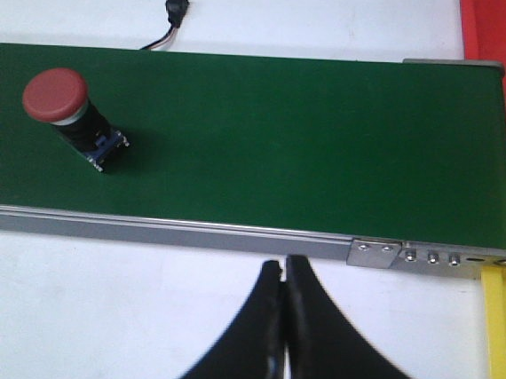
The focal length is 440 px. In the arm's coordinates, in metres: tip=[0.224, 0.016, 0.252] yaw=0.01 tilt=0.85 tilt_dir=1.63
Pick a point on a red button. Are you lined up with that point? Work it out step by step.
Red button: pixel (56, 94)
Going straight down, the gripper lands at: (311, 366)
Error right in the picture ≈ -0.140 m
Error up in the picture ≈ 0.138 m
Picture right, in the arm's axes = (cos(yaw), sin(yaw)) = (cos(0.01), sin(0.01)) = (1.000, 0.010)
Picture up, in the arm's axes = (-sin(yaw), cos(yaw)) = (-0.010, 1.000)
Move = error right * picture right + error up * picture up = -0.140 * (1.000, 0.010) + 0.138 * (-0.010, 1.000) = (-0.141, 0.137) m
New position = tip + move = (0.224, 0.016) + (-0.141, 0.137) = (0.083, 0.153) m
Length of the move = sqrt((-0.141)^2 + 0.137^2) = 0.197 m
Lined up (within 0.02 m)? 0.197 >= 0.02, so no
